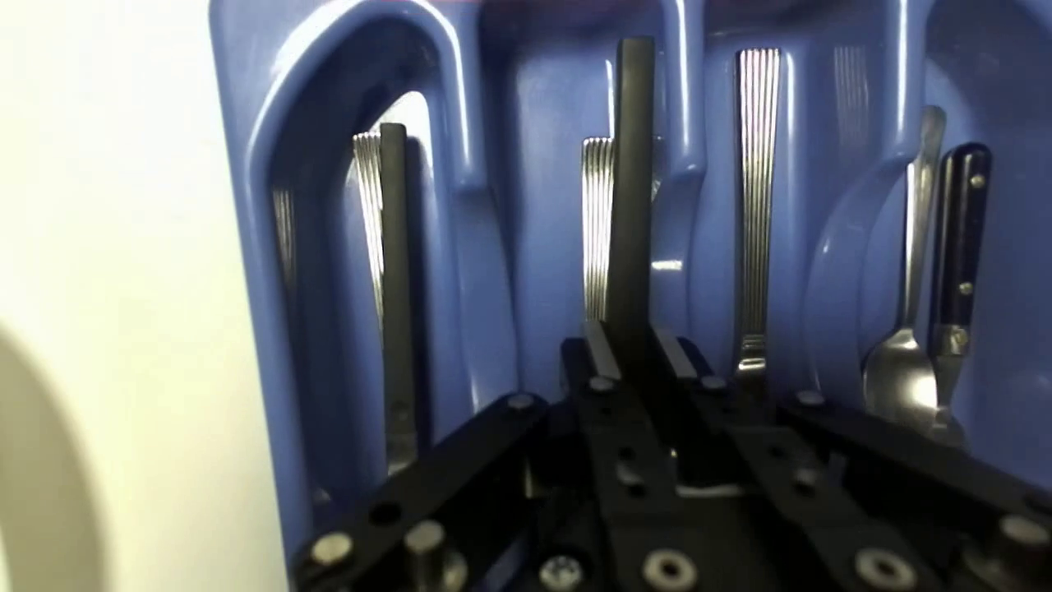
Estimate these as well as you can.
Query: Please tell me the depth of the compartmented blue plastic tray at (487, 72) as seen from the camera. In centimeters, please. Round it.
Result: 18 centimeters or so.
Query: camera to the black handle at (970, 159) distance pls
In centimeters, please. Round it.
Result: It's roughly 21 centimeters from the lens.
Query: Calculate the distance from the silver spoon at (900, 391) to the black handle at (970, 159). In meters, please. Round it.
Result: Just about 0.09 meters.
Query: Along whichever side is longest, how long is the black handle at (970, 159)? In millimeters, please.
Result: I make the black handle at (970, 159) about 68 millimeters.
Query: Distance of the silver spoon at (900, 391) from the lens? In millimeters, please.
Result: 220 millimeters, roughly.
